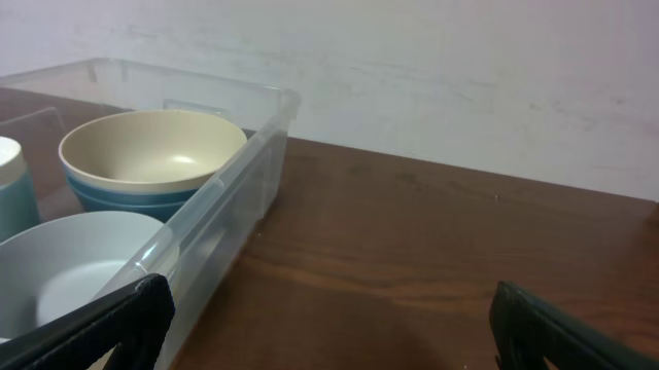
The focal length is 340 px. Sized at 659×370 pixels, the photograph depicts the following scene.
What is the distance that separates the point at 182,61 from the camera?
586mm

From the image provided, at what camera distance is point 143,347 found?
8.4 centimetres

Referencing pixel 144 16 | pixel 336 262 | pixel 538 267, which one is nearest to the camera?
pixel 336 262

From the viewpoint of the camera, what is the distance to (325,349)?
0.869ft

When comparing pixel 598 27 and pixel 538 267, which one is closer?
pixel 538 267

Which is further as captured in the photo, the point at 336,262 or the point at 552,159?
the point at 552,159

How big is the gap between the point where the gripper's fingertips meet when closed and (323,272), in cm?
25.0

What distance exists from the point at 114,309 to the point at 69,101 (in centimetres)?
41.2

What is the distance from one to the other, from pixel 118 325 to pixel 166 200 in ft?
0.725

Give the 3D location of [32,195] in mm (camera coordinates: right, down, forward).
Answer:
(-244, 10, 274)

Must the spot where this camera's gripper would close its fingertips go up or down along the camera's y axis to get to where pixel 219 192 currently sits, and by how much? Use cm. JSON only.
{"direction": "up", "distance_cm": 2.9}

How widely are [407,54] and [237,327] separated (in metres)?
0.468

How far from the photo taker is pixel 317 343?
269 millimetres

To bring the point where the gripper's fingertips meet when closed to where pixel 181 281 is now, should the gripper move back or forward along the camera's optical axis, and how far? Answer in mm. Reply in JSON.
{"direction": "forward", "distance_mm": 112}

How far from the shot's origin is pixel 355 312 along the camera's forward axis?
0.986 feet

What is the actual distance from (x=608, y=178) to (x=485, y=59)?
0.318m

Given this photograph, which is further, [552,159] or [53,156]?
[552,159]

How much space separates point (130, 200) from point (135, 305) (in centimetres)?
21.9

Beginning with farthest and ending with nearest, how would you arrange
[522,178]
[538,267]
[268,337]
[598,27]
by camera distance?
[522,178] → [598,27] → [538,267] → [268,337]

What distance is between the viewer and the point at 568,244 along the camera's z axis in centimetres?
44.0

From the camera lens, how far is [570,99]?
53.7 centimetres

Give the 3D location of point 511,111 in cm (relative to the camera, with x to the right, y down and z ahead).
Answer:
(31.1, -12.2, 55.9)

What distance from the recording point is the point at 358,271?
34.7 cm

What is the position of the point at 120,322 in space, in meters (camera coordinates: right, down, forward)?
(-0.046, 0.031, 0.074)

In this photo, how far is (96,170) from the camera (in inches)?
13.13

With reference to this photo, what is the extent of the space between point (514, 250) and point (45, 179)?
0.554 metres

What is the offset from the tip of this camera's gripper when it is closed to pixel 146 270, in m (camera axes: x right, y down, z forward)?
(-0.082, 0.005, 0.058)
